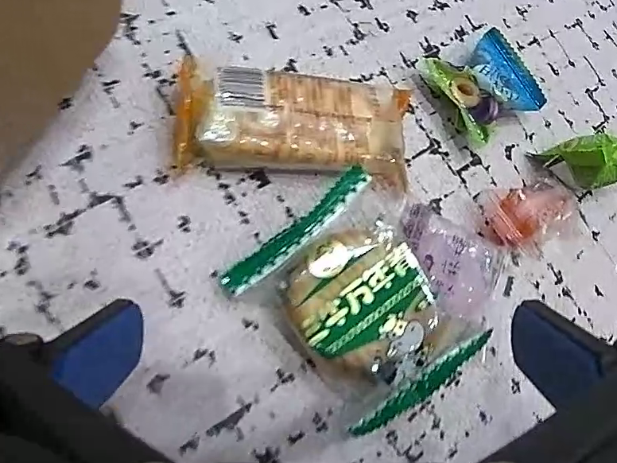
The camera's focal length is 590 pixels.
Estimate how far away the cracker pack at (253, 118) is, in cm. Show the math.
True size ≈ 9.1 cm
Edges: (172, 110), (403, 133)
Apparent size = √((403 - 172)² + (133 - 110)²) = 232 px
Depth = focal length · true size / apparent size = 590 · 9.1 / 232 = 23.1 cm
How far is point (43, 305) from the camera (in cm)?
17.4
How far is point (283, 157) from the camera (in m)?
0.215
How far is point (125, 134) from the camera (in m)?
0.211
